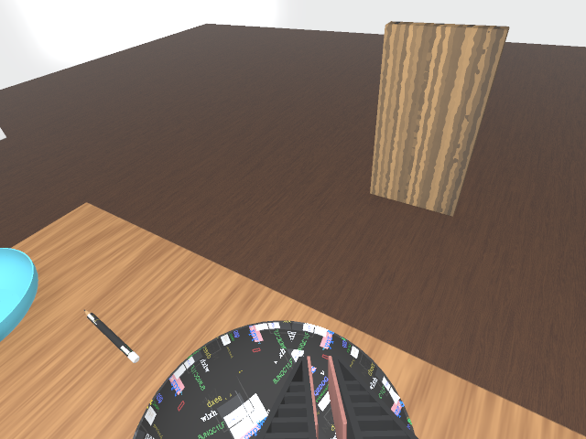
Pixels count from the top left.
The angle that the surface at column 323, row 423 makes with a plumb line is 55°.
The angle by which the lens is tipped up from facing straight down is 50°.
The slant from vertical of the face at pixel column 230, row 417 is 53°.
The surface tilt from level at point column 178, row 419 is 53°.
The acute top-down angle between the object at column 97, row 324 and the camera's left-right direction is 37°.
